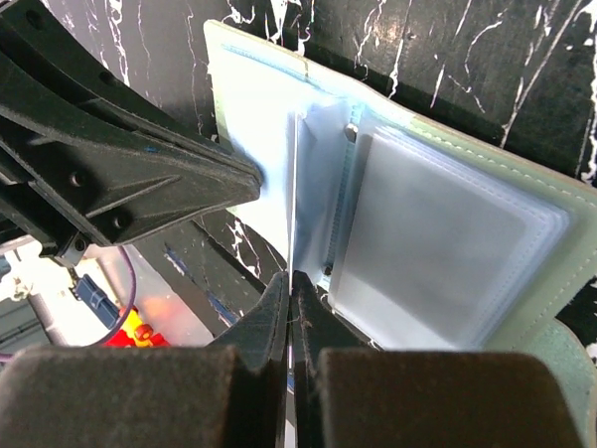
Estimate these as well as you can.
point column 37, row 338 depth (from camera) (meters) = 2.369
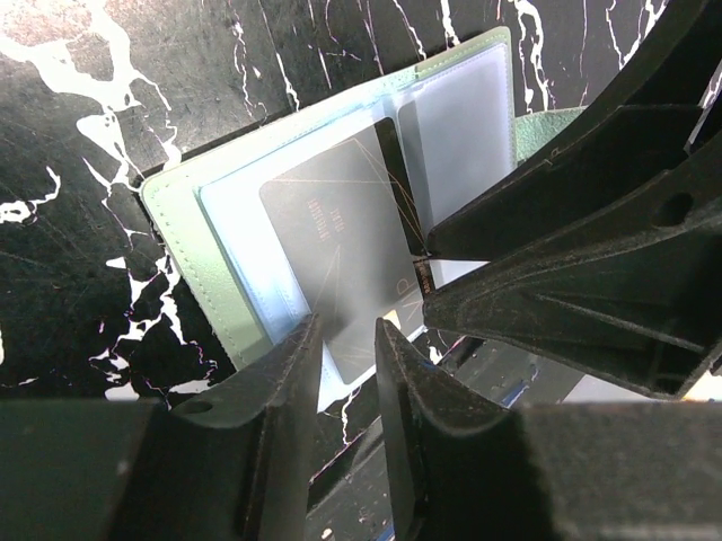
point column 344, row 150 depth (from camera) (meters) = 0.142
